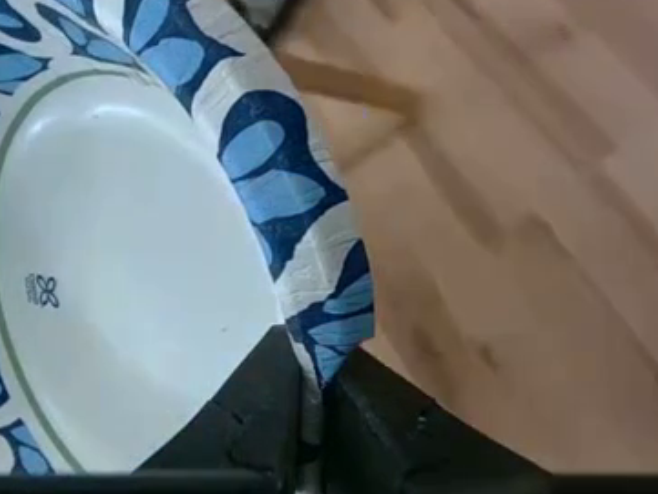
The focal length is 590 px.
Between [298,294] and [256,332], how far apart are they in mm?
46

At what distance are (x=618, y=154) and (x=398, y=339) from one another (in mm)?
191

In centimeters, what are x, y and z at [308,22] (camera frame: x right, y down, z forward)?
(-1.8, -19.3, 50.9)

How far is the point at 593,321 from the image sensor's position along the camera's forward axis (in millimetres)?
358

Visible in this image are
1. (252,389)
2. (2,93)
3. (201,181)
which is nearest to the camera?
(252,389)

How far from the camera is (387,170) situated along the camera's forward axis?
455mm

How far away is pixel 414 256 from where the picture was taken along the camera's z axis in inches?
17.27

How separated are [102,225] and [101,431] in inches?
2.47

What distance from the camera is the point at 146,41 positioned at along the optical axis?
0.097 m

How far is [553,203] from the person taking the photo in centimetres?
37.2

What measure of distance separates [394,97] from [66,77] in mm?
298

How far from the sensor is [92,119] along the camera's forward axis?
0.506 ft

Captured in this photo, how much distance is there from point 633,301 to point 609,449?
0.278ft

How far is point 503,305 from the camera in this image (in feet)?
1.292

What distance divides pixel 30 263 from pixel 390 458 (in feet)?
0.517

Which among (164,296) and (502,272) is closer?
(164,296)

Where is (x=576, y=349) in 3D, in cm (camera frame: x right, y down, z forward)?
(14.2, 5.9, 36.4)

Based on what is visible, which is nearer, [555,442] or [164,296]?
[164,296]

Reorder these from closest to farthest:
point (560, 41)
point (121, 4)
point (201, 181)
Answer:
point (121, 4) < point (201, 181) < point (560, 41)

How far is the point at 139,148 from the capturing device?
147mm

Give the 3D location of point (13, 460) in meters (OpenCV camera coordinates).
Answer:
(-0.100, 0.068, 0.175)

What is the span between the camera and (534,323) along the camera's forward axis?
380 mm

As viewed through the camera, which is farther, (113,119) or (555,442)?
(555,442)
